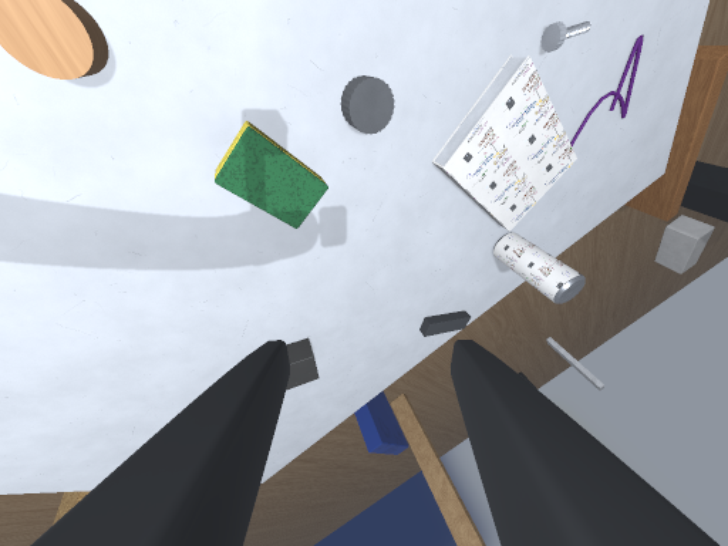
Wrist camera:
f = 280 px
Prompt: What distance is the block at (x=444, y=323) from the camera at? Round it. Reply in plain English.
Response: From the viewpoint of this photo, the block at (x=444, y=323) is 54 centimetres away.

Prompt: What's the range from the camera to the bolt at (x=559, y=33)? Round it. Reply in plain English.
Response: The bolt at (x=559, y=33) has a depth from the camera of 28 centimetres.

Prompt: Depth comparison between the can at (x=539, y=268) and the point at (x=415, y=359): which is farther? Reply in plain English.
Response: Of the can at (x=539, y=268) and the point at (x=415, y=359), the more remote from the camera is the point at (x=415, y=359).

